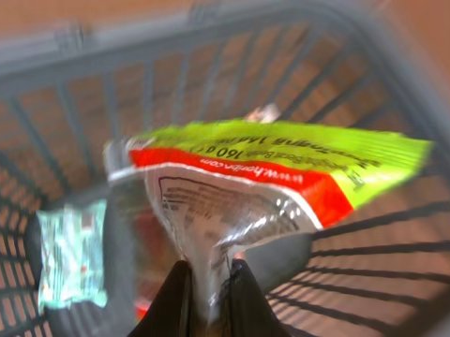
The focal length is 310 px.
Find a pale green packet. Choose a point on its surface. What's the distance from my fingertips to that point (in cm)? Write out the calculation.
Where the fingertips would meet: pixel (201, 277), depth ≈ 9.5 cm
Pale green packet: pixel (70, 284), depth ≈ 34.6 cm
Forward = object depth - fingertip depth = 34.6 - 9.5 = 25.1 cm
Right of the fingertips ≈ -15.2 cm
Down from the fingertips ≈ 9.7 cm
Total distance = √(forward² + right² + down²) = √(25.1² + (-15.2)² + 9.7²) = 30.9 cm
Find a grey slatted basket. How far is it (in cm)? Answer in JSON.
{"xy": [19, 103], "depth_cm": 23.1}
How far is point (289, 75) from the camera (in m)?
0.36
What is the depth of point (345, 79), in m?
0.31
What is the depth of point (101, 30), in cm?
21.1
